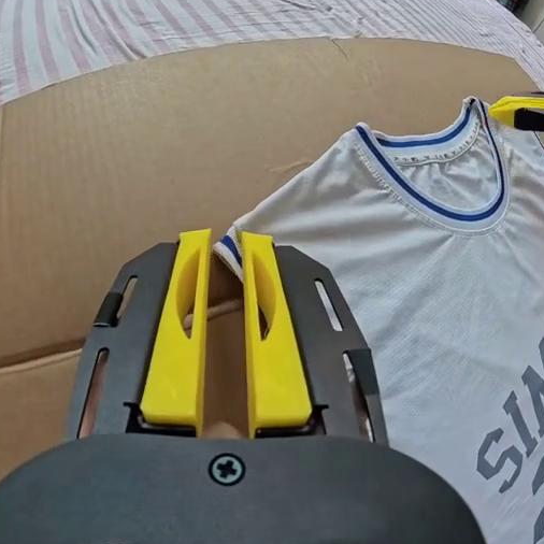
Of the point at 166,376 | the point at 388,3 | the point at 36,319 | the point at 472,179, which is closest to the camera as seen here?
the point at 166,376

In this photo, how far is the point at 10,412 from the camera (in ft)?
0.44

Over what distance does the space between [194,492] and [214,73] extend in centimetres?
28.7

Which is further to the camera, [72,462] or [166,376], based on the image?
[166,376]

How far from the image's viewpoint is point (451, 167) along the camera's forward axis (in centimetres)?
26.4

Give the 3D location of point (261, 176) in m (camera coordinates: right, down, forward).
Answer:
(-0.006, -0.069, 0.213)

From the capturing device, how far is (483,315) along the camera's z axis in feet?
0.75

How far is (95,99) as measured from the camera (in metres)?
0.20

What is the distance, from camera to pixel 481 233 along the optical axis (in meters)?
0.25

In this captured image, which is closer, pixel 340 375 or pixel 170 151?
pixel 340 375

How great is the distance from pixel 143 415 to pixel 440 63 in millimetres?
502

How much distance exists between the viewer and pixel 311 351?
0.08 m

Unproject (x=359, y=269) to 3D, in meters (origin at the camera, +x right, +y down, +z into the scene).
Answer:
(0.060, -0.001, 0.206)

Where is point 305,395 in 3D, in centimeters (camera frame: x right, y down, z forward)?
(0.9, 3.0, 7.2)

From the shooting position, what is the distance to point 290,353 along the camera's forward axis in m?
0.08

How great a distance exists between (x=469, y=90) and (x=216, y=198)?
15.72 inches

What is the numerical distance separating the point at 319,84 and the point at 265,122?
0.08 m

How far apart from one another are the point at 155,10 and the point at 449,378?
497mm

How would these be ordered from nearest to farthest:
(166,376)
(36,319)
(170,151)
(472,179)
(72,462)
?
(72,462), (166,376), (36,319), (170,151), (472,179)

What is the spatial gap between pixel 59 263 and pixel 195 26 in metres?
0.32

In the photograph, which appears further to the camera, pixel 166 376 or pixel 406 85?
pixel 406 85

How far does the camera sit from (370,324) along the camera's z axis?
199 mm

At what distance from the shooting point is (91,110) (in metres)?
0.19
